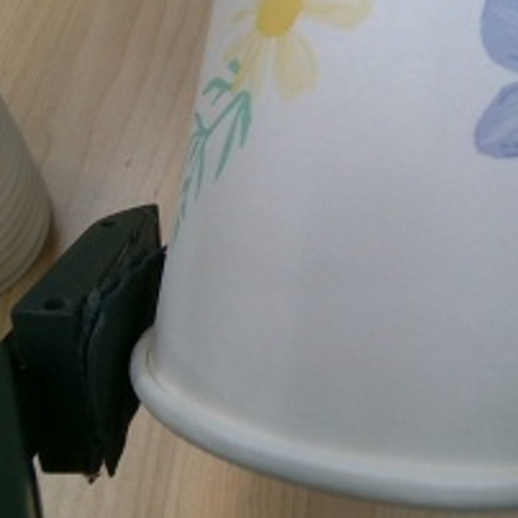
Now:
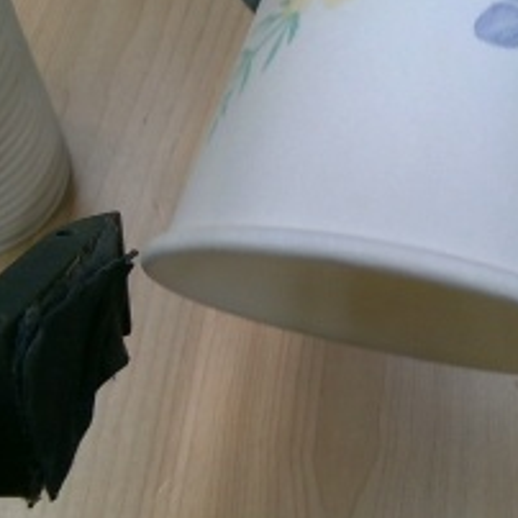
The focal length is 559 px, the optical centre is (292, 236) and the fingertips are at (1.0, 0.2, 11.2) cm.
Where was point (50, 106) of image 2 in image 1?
[27, 153]
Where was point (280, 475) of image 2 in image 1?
out of view
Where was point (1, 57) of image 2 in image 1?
out of view
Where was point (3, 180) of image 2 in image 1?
out of view
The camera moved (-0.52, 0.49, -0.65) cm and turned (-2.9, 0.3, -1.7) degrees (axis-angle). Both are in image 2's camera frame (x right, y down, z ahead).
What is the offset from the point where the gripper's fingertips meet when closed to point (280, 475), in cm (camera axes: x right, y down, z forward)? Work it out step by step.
Match in image 1: out of view, so can't triangulate
Depth ≈ 18.3 cm
Right of the camera = (x - centre x) × depth / focal length = (280 - 292) × 18.3 / 559 = -0.4 cm
Down from the camera = (y - centre y) × depth / focal length = (475 - 236) × 18.3 / 559 = 7.8 cm
Offset = (right, down, depth) - fingertips = (-0.4, 7.8, 18.3) - (1.0, 0.2, 11.2) = (-1.4, 7.6, 7.1) cm
Between the fingers? no
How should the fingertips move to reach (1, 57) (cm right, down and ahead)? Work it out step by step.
Match in image 1: out of view, so can't triangulate
Depth ≈ 14.4 cm
Right of the camera = (x - centre x) × depth / focal length = (1 - 292) × 14.4 / 559 = -7.5 cm
Down from the camera = (y - centre y) × depth / focal length = (57 - 236) × 14.4 / 559 = -4.6 cm
Offset = (right, down, depth) - fingertips = (-7.5, -4.6, 14.4) - (1.0, 0.2, 11.2) = (-8.5, -4.8, 3.2) cm
Between the fingers? no
